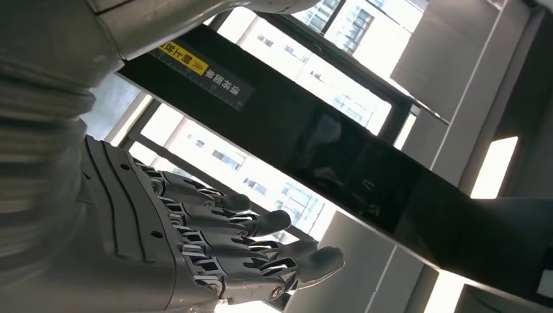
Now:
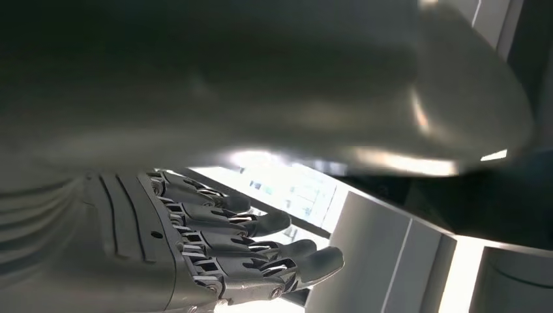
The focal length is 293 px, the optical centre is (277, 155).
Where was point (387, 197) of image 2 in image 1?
[377, 224]
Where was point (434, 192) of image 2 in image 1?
[424, 224]
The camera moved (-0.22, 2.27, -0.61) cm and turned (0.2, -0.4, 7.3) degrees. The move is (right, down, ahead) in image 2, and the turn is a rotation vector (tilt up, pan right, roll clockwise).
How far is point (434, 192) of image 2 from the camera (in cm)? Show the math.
In image 1: (424, 224)
Lens distortion: small
Corrected for the turn = (424, 224) rotated by (-0.2, 0.4, -7.3) degrees = (434, 206)
Parallax in y = 206 - 192 = 14 px
Pixels from centre = 206 - 155 = 51 px
Depth = (focal length · move down - pixels from centre · move ahead) / parallax = (293 · 2.27 - 51 · (-0.61)) / 14 = (665.11 - (-31.11)) / 14 = 696.22 / 14 = 49.7 cm
